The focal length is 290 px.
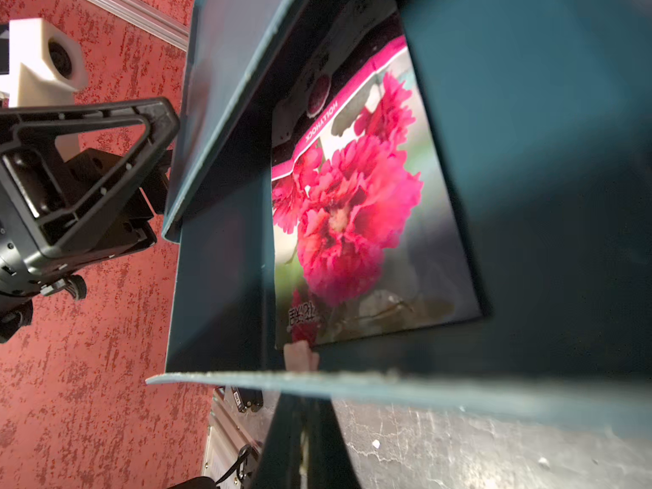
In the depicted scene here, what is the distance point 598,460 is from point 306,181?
222 millimetres

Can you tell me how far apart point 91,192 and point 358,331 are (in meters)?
0.137

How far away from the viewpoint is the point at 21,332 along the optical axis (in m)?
0.455

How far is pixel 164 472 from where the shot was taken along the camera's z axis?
23.15 inches

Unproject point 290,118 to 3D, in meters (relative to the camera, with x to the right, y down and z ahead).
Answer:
(-0.023, -0.073, 0.175)

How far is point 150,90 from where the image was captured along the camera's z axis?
590 mm

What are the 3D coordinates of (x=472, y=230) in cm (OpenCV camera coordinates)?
(4.1, -0.4, 8.6)

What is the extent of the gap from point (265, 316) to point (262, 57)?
13.5cm

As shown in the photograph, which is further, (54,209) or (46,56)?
(46,56)

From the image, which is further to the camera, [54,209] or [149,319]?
[149,319]

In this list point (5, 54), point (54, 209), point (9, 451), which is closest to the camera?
point (54, 209)

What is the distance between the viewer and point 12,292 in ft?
0.568

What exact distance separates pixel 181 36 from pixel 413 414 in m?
0.787

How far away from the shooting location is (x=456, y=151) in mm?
89

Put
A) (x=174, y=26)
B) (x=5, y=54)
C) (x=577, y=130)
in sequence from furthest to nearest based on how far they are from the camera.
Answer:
1. (x=174, y=26)
2. (x=5, y=54)
3. (x=577, y=130)

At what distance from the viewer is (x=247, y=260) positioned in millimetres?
180

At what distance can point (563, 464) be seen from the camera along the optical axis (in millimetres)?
190

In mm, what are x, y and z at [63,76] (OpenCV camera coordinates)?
(-175, -104, 172)

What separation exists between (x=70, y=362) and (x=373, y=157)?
671 millimetres

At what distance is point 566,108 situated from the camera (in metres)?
0.067

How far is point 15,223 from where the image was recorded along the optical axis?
0.390 ft

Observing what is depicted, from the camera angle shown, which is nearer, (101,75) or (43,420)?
(43,420)

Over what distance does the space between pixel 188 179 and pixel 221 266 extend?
5.9cm
